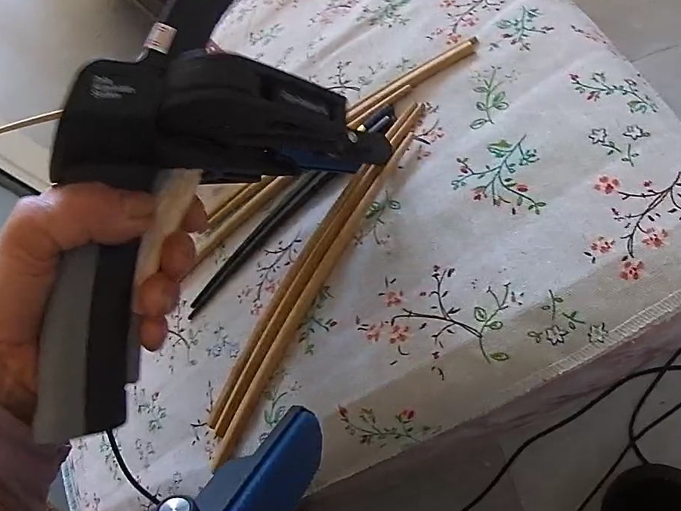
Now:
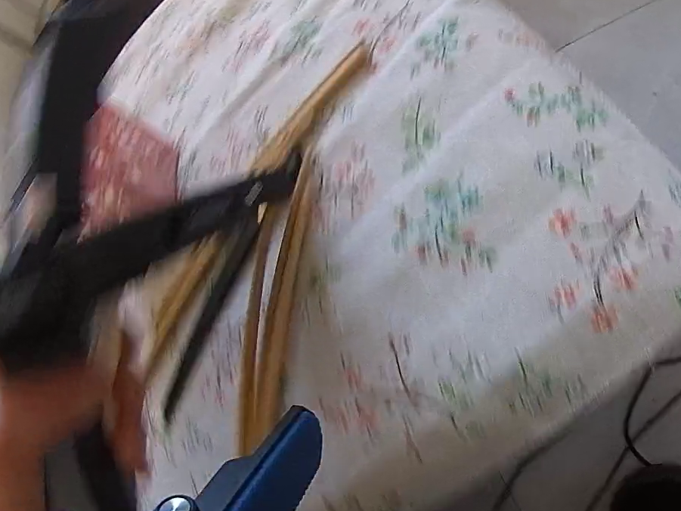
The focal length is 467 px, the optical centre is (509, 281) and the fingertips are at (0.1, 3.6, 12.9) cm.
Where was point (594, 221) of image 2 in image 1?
[635, 191]
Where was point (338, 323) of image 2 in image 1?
[389, 250]
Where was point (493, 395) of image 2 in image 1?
[522, 328]
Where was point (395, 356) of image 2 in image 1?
[438, 284]
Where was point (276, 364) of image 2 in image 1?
[320, 281]
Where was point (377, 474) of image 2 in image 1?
[398, 390]
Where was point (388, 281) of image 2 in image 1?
[442, 218]
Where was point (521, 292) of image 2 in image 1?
[562, 239]
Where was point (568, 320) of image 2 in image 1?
[600, 268]
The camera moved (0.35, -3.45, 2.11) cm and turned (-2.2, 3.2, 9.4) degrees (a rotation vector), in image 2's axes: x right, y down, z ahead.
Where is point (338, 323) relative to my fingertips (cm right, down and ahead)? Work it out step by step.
Match in image 1: (389, 250)
Lens distortion: small
Without the rotation = (389, 250) rotated by (2.2, -3.2, -9.4) degrees = (356, 254)
Disparity in y = 254 − 323 = -69 px
Pixels from centre = 254 − 281 = -27 px
Depth = (focal length × move down − pixels from centre × move ahead) / disparity = (467 × (-3.45) − (-27) × 2.11) / (-69) = (-1611.15 − (-56.97)) / (-69) = -1554.18 / (-69) = 22.5 cm
Right of the camera ≈ -8.6 cm
Down from the camera ≈ 2.1 cm
From the fingertips = (right, down, depth) − fingertips = (-8.6, 2.1, 22.5) − (0.1, 3.6, 12.9) = (-8.7, -1.5, 9.6) cm
Would the fingertips close on that exact spot? no
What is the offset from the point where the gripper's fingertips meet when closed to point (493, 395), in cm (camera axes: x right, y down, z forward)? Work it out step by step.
Match in image 1: (522, 328)
Lens distortion: small
Without the rotation = (522, 328) rotated by (2.2, -3.2, -9.4) degrees = (502, 309)
Disparity in y = 309 − 395 = -86 px
Pixels from centre = 309 − 281 = 28 px
Depth = (focal length × move down − pixels from centre × move ahead) / disparity = (467 × (-3.45) − 28 × 2.11) / (-86) = (-1611.15 − 59.08) / (-86) = -1670.23 / (-86) = 19.4 cm
Right of the camera = (x − centre x) × depth / focal length = (493 − 509) × 19.4 / 467 = -0.7 cm
Down from the camera = (y − centre y) × depth / focal length = (395 − 281) × 19.4 / 467 = 4.7 cm
From the fingertips = (right, down, depth) − fingertips = (-0.7, 4.7, 19.4) − (0.1, 3.6, 12.9) = (-0.8, 1.1, 6.5) cm
Would the fingertips close on that exact spot? no
